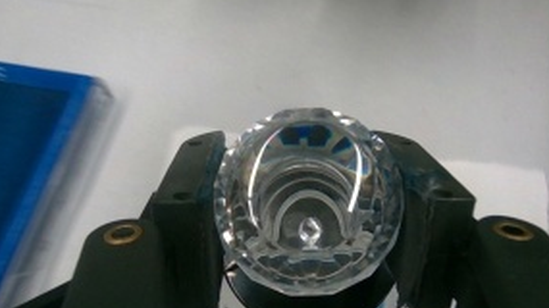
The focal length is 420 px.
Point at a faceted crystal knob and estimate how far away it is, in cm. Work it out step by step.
Position in the image: (307, 193)
Opposite edges: (308, 108), (308, 293)
Size in the image = 293 - 108 = 185 px
Actual size ≈ 4.4 cm
Depth = focal length × actual size / size in the image = 420 × 4.4 / 185 = 10.0 cm
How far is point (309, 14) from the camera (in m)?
0.20
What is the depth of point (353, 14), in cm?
19.8
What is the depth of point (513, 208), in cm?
15.8
